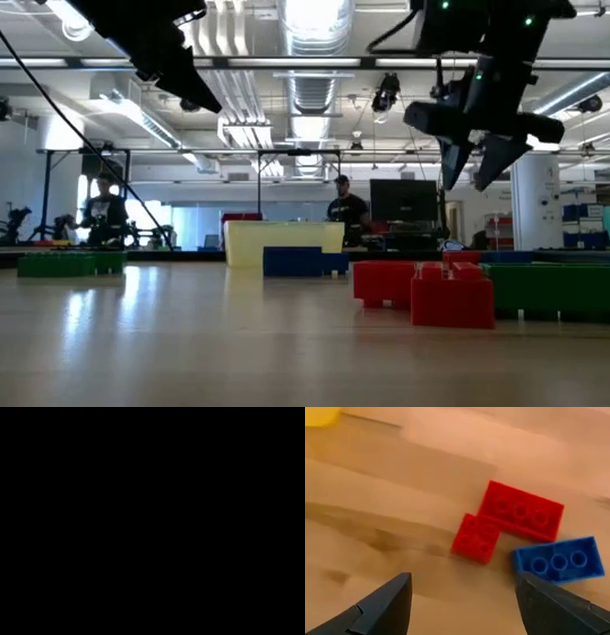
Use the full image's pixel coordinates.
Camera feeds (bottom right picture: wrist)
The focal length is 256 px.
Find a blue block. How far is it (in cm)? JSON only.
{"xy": [559, 558], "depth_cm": 20.1}
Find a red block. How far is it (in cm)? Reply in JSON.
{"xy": [509, 517], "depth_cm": 21.5}
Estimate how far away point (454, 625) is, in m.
0.212
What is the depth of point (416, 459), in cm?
24.3
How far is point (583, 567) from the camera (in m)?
0.200
